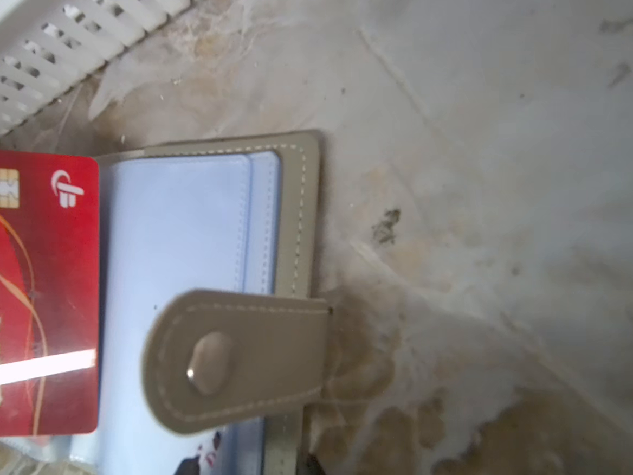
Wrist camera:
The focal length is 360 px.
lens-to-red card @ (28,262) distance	9.9 centimeters
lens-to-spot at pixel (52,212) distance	10.3 centimeters
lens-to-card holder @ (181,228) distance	10.4 centimeters
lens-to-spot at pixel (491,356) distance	8.8 centimeters
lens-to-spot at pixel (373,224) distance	9.8 centimeters
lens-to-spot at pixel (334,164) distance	10.3 centimeters
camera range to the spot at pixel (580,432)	8.2 centimeters
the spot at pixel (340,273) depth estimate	9.9 centimeters
